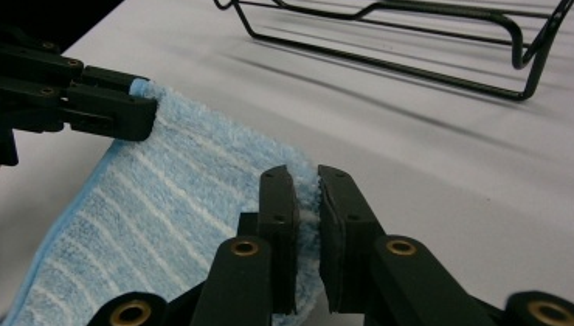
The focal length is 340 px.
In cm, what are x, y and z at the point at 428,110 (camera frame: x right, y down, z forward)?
(7.3, -2.7, 17.7)

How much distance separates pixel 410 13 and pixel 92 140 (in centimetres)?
25.8

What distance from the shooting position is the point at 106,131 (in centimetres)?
16.5

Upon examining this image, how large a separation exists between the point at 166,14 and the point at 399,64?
0.27 metres

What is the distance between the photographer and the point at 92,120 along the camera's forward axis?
16.1 cm

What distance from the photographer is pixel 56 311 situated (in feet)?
0.57

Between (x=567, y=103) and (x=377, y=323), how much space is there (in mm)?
149

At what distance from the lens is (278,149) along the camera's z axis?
133mm

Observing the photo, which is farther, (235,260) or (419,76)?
(419,76)

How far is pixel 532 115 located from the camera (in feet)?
0.52

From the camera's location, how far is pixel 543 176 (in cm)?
14.1

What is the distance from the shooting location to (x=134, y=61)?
0.33m

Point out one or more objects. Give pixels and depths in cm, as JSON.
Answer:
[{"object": "towel", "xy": [180, 196], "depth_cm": 16.2}]

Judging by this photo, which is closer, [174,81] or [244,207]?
[244,207]

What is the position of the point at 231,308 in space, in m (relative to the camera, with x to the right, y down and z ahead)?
(-0.009, 0.023, 0.052)

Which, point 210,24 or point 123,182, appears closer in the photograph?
point 123,182

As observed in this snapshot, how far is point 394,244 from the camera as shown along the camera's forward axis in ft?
0.23

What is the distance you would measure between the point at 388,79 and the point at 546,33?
3.05 inches
